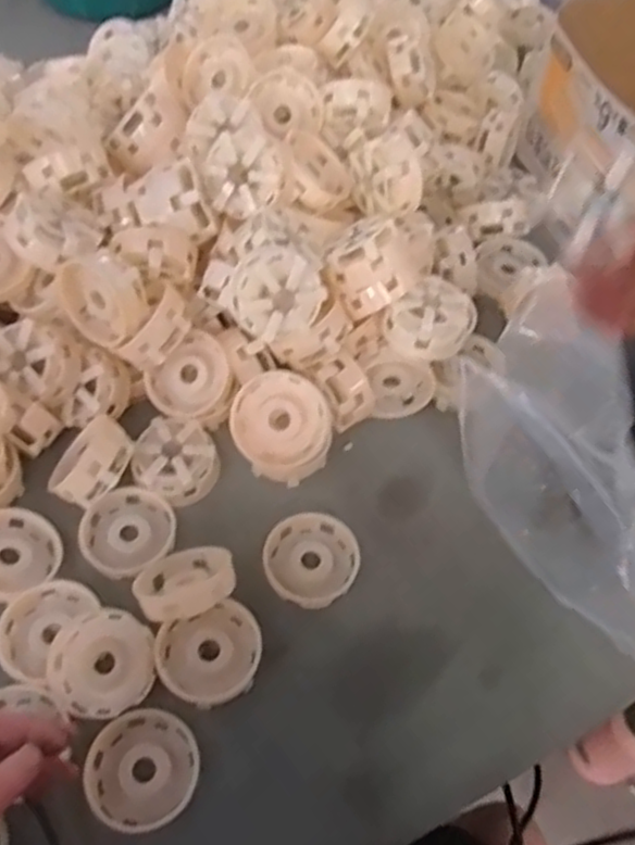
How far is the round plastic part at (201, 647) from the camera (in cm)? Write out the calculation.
Endpoints: (159, 678), (261, 635)
True size ≈ 7.4 cm
Apparent size = sqrt((261 - 159)^2 + (678 - 635)^2) = 111 px
Focal length ≈ 740 px
Distance from the camera = focal length * true size / apparent size = 740 * 7.4 / 111 = 49.3 cm
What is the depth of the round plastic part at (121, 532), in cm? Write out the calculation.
Endpoints: (78, 532), (176, 532)
True size ≈ 7.4 cm
Apparent size = 176 - 78 = 98 px
Distance from the camera = focal length * true size / apparent size = 740 * 7.4 / 98 = 55.9 cm
